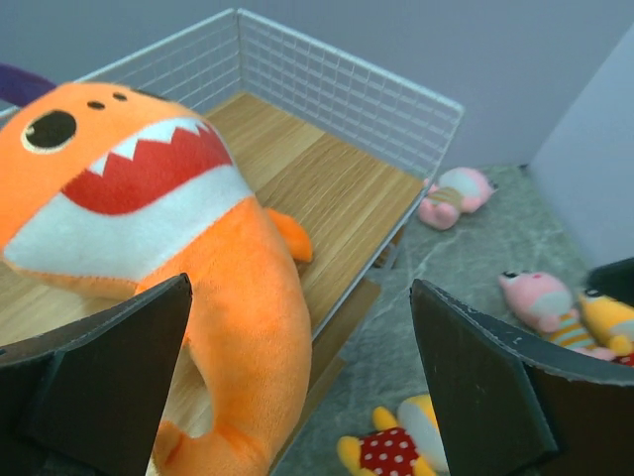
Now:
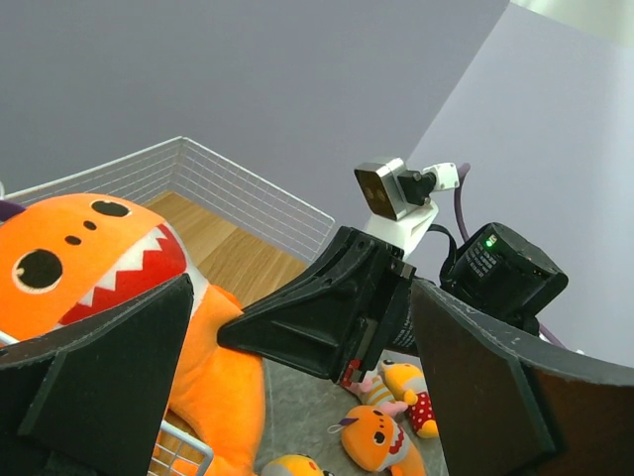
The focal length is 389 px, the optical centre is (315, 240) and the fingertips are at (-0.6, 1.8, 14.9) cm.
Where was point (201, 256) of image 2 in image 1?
[262, 180]
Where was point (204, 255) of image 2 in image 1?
[266, 178]
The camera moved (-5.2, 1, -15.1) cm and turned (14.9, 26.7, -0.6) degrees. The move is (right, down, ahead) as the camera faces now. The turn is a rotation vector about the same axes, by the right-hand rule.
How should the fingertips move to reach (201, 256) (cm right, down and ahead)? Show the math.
In image 1: (262, 180)
Lens distortion: small
Without the rotation = (262, 180) rotated by (-14.9, -26.7, 0.6) degrees = (49, 280)
Shift in x = 49 - 201 = -152 px
Pixels from centre = 49 - 315 = -266 px
Depth = (focal length * move right - pixels from centre * move ahead) / shift = (389 * (-5.2) - (-266) * (-15.1)) / (-152) = (-2022.8 - 4016.6) / (-152) = -6039.4 / (-152) = 39.7 cm
Right of the camera = (x - centre x) * depth / focal length = (201 - 315) * 39.7 / 389 = -11.6 cm
Down from the camera = (y - centre y) * depth / focal length = (256 - 240) * 39.7 / 389 = 1.6 cm
Offset = (right, down, depth) - fingertips = (-11.6, 1.6, 39.7) - (-0.6, 1.8, 14.9) = (-11.0, -0.2, 24.8) cm
If I closed now, would that point be between the fingertips? no
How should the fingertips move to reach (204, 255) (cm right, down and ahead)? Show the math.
In image 1: (266, 178)
Lens distortion: small
Without the rotation = (266, 178) rotated by (-14.9, -26.7, 0.6) degrees = (54, 278)
Shift in x = 54 - 204 = -150 px
Pixels from centre = 54 - 315 = -261 px
Depth = (focal length * move right - pixels from centre * move ahead) / shift = (389 * (-5.2) - (-261) * (-15.1)) / (-150) = (-2022.8 - 3941.1) / (-150) = -5963.9 / (-150) = 39.8 cm
Right of the camera = (x - centre x) * depth / focal length = (204 - 315) * 39.8 / 389 = -11.4 cm
Down from the camera = (y - centre y) * depth / focal length = (255 - 240) * 39.8 / 389 = 1.5 cm
Offset = (right, down, depth) - fingertips = (-11.4, 1.5, 39.8) - (-0.6, 1.8, 14.9) = (-10.8, -0.3, 24.9) cm
If I closed now, would that point be between the fingertips? no
